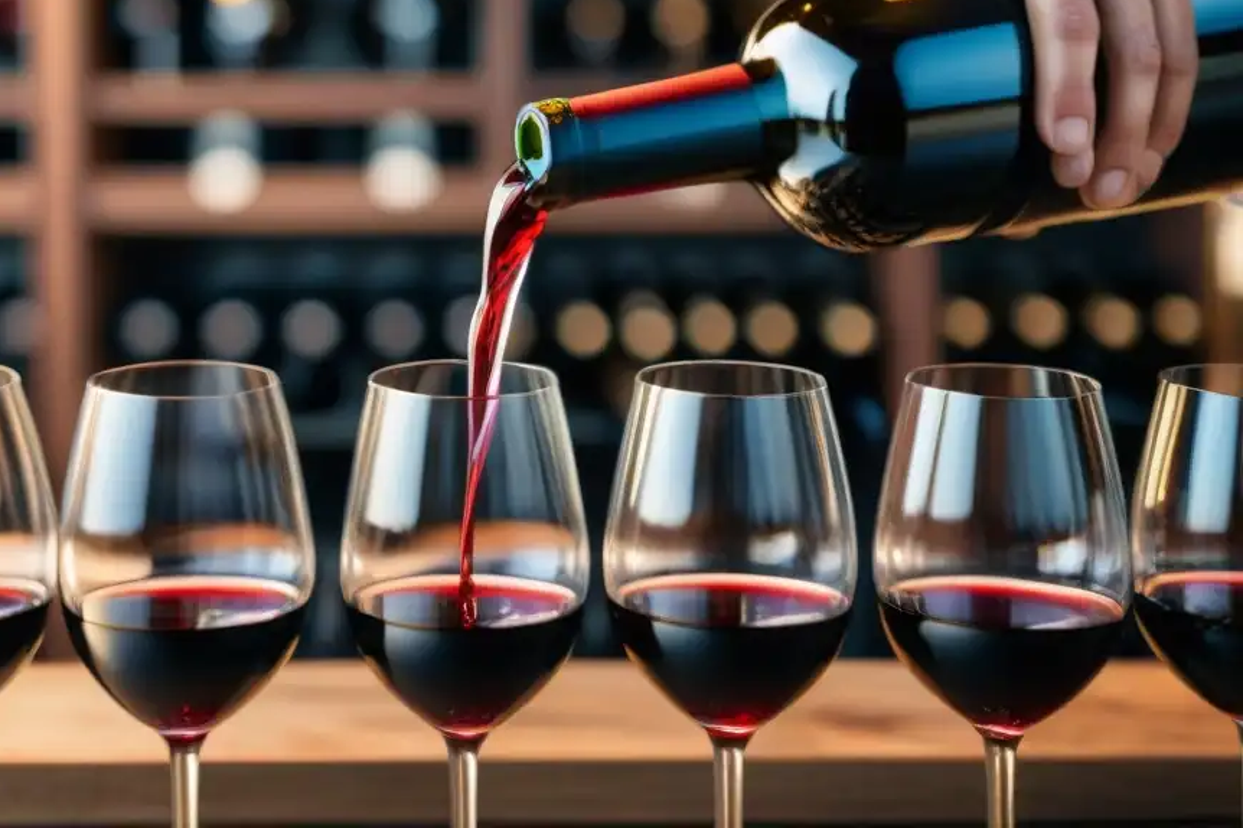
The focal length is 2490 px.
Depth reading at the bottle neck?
75.5 cm
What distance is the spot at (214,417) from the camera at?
74.4 cm
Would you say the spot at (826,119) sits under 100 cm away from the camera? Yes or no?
yes
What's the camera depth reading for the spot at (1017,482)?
73.5 cm
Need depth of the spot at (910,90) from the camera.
80.8 cm
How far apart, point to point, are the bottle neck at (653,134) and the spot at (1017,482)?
15.0 cm
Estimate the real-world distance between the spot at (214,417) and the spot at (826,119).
22.1 cm
